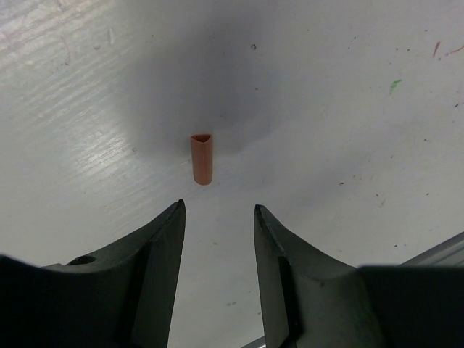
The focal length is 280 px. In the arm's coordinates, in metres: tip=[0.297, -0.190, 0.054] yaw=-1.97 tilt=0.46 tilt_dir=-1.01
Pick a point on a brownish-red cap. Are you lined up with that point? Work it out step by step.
Brownish-red cap: at (200, 141)
Going straight down, the gripper lands at: (206, 176)
Gap right in the image: about -0.002 m
Gap up in the image: about 0.023 m
Image right, in the arm's axes = (cos(yaw), sin(yaw)) = (cos(-1.97), sin(-1.97)) = (-0.389, -0.921)
Image up, in the arm's axes = (-sin(yaw), cos(yaw)) = (0.921, -0.389)
Move = gap right * image right + gap up * image up = -0.002 * (-0.389, -0.921) + 0.023 * (0.921, -0.389) = (0.022, -0.007) m
Goal = tip + move = (0.297, -0.190) + (0.022, -0.007) = (0.319, -0.197) m
Length of the move = sqrt(0.022^2 + (-0.007)^2) = 0.023 m
Lined up (within 0.02 m)? 0.023 >= 0.02, so no
